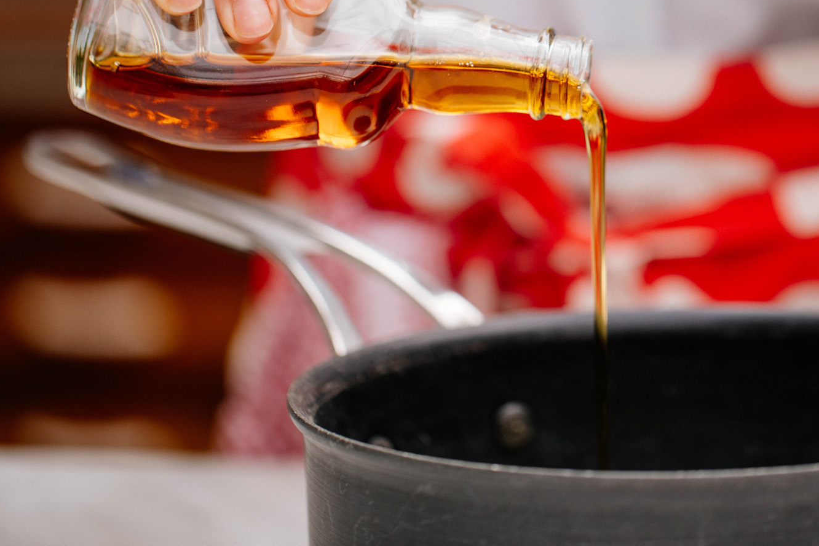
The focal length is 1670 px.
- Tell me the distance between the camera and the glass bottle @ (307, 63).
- roughly 47.0 cm
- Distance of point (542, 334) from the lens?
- roughly 51.5 cm
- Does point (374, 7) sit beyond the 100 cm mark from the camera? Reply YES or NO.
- NO
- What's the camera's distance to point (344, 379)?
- roughly 46.7 cm
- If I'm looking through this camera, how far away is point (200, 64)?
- roughly 46.6 cm
